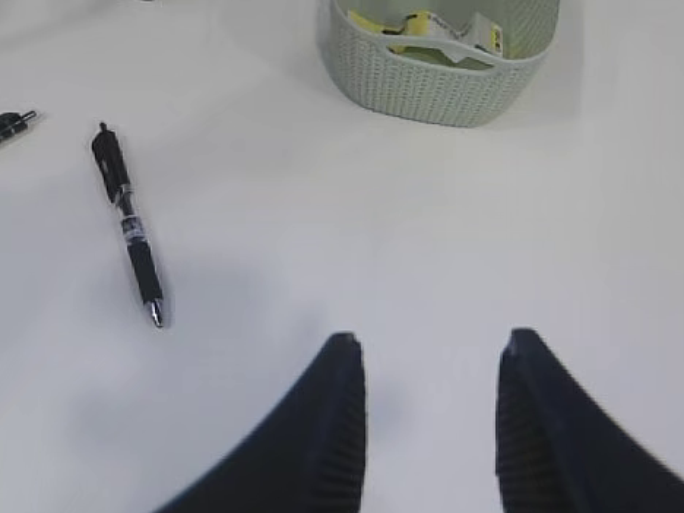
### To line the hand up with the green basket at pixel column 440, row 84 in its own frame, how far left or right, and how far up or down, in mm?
Right 15 millimeters, down 49 millimeters

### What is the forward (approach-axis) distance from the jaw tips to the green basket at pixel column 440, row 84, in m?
0.35 meters

